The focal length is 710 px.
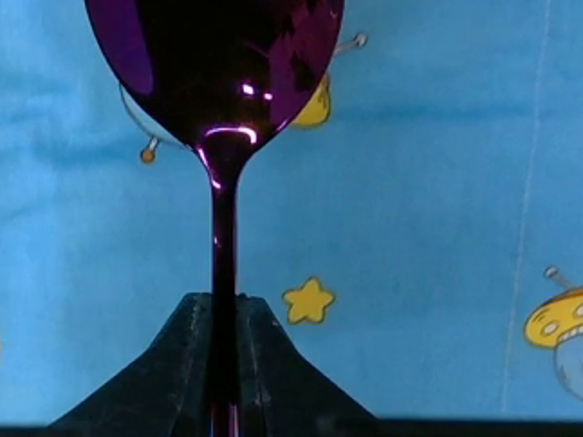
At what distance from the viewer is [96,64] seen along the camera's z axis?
14.6 cm

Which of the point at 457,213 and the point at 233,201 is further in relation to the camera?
the point at 457,213

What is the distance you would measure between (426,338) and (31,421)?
9.9 centimetres

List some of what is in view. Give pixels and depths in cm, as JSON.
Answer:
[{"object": "bright-blue cartoon-print cloth mat", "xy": [464, 139], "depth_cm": 17.3}]

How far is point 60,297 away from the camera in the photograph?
0.157 m

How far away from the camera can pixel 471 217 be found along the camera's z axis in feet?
0.588

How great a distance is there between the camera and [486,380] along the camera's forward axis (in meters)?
0.193

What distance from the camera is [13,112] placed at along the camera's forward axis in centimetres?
14.4

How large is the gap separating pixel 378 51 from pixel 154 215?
0.204ft

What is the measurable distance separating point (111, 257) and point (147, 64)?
0.192 ft

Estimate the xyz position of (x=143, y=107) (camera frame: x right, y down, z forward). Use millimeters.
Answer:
(-25, -18, 116)

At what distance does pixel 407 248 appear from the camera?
0.581 feet

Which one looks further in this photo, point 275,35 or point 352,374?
point 352,374

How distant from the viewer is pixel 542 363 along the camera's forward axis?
19.7cm

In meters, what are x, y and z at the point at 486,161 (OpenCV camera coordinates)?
(0.046, -0.014, 0.176)

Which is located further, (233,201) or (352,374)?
(352,374)

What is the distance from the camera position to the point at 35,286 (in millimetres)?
155
